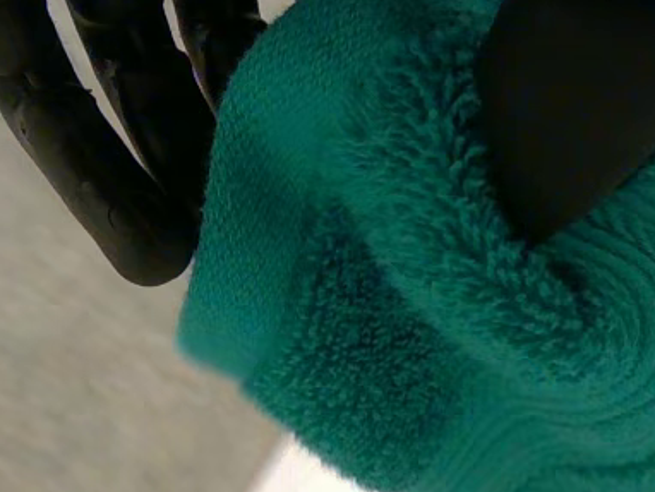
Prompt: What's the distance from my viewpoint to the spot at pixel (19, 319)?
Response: approximately 619 mm

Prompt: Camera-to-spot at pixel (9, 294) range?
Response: approximately 618 mm

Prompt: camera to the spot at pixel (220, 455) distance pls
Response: approximately 685 mm

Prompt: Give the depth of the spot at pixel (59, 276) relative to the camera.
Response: approximately 638 mm

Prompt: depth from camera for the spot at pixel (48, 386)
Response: approximately 625 mm

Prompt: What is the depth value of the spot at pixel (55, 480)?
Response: approximately 619 mm

